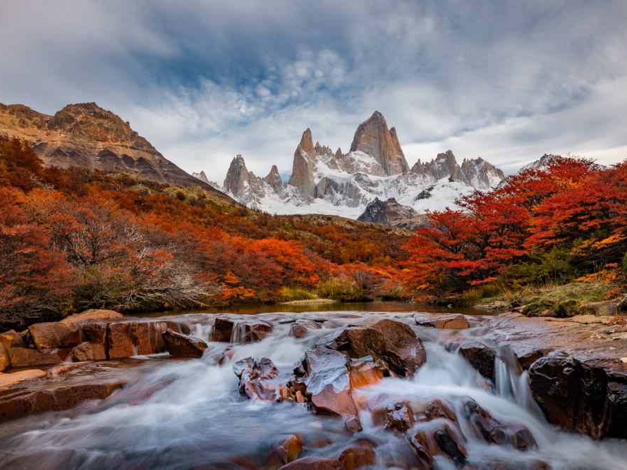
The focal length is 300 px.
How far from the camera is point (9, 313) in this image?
22.6 feet

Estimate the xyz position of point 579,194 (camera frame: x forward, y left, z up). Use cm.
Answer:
(884, -801, 120)

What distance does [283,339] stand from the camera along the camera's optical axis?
732 centimetres

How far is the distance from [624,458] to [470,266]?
10122mm

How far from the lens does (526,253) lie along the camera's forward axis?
36.9 feet

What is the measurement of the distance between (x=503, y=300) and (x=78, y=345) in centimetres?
1262

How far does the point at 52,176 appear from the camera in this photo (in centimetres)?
2123

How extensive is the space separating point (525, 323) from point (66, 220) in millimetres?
13892

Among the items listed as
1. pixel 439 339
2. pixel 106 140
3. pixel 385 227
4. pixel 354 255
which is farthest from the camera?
pixel 106 140

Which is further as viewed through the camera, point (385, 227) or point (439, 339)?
point (385, 227)

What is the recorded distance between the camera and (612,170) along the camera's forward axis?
9434 millimetres

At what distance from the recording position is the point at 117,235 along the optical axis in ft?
41.2

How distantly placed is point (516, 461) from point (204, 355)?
595 cm

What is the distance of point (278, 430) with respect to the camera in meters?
3.87

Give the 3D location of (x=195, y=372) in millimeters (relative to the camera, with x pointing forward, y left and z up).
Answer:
(5976, 2314, -2705)

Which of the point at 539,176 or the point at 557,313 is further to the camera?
the point at 539,176

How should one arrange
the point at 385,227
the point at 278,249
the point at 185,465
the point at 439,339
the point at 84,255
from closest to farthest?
the point at 185,465 → the point at 439,339 → the point at 84,255 → the point at 278,249 → the point at 385,227

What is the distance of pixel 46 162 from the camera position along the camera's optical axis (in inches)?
1828

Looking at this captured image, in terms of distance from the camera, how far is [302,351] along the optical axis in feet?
21.5

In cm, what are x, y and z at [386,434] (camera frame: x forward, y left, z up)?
(360, -88, -241)

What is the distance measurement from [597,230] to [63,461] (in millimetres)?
12967

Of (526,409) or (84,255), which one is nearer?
(526,409)

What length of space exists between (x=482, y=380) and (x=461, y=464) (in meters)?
2.15
